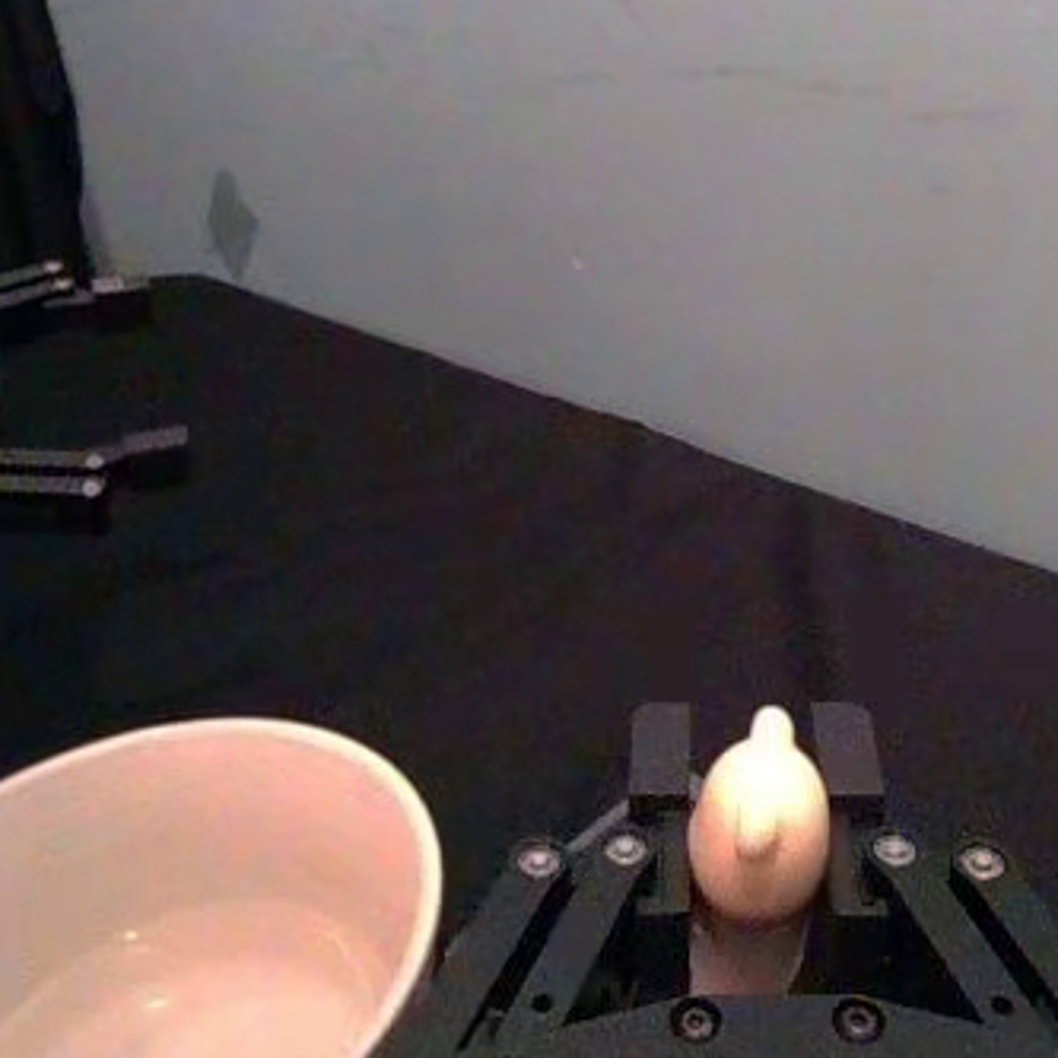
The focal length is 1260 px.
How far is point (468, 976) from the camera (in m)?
0.115
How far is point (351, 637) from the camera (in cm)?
46.9
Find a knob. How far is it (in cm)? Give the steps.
Pixel: (760, 818)
Edge pixels: (691, 814), (830, 814)
Span in the image = 830 − 691 = 139 px
Real span ≈ 1.6 cm
Depth = focal length × real span ÷ span in the image = 1260 × 1.6 ÷ 139 = 14.5 cm
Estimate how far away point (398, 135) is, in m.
0.682
